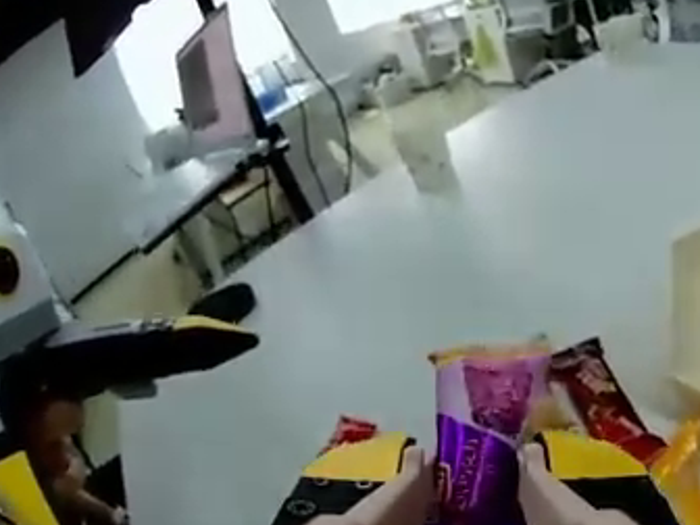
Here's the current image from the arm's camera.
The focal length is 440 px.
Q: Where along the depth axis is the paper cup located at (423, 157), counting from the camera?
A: 52.7 cm
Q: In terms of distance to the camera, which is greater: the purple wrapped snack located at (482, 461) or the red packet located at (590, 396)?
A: the red packet
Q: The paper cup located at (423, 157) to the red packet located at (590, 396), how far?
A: 38.2 cm
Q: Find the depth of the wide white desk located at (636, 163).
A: 38.8 cm
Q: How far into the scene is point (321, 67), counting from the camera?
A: 456.5 cm
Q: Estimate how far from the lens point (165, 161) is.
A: 244.6 cm
